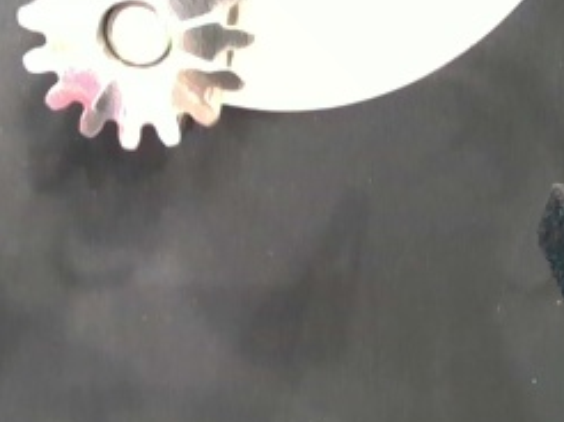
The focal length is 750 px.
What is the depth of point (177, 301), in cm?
23.7
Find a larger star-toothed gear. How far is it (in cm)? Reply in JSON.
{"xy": [136, 10], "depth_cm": 15.5}
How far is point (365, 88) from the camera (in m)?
0.189
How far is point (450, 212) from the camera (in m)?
0.212
